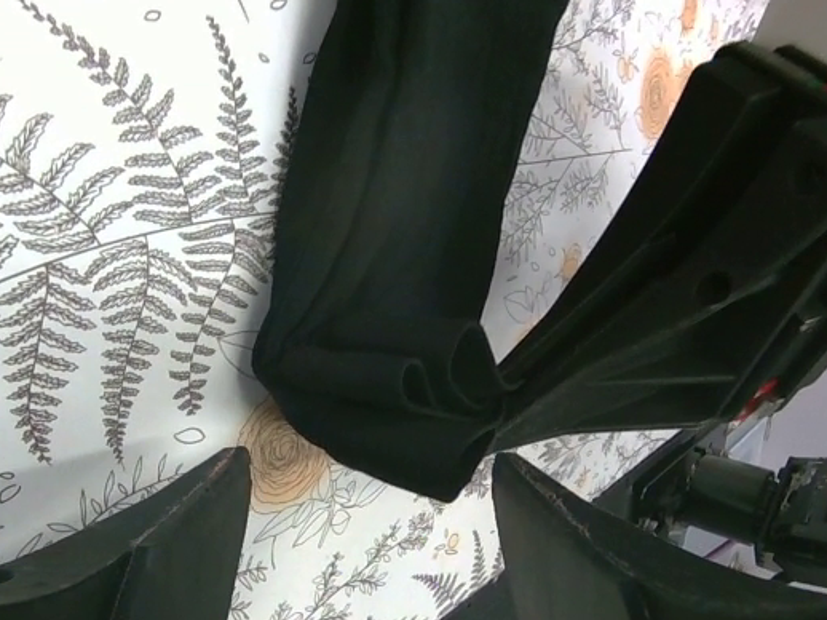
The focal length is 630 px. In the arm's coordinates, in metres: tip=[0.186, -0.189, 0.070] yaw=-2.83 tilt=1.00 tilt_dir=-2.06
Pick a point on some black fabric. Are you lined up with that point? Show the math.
Black fabric: at (372, 352)
Where the gripper would land if lowered vertically: (237, 420)
Offset right in the image ≈ 0.017 m
Offset up in the image ≈ 0.023 m
Image right, in the arm's axes = (cos(yaw), sin(yaw)) = (cos(-2.83), sin(-2.83)) = (-0.952, -0.307)
Image up, in the arm's axes = (-sin(yaw), cos(yaw)) = (0.307, -0.952)
Move = offset right × image right + offset up × image up = 0.017 × (-0.952, -0.307) + 0.023 × (0.307, -0.952) = (-0.009, -0.027) m
Goal = tip + move = (0.186, -0.189) + (-0.009, -0.027) = (0.177, -0.216) m
Length of the move = √((-0.009)² + (-0.027)²) = 0.028 m
Lined up (within 0.02 m)? 0.028 ≥ 0.02, so no
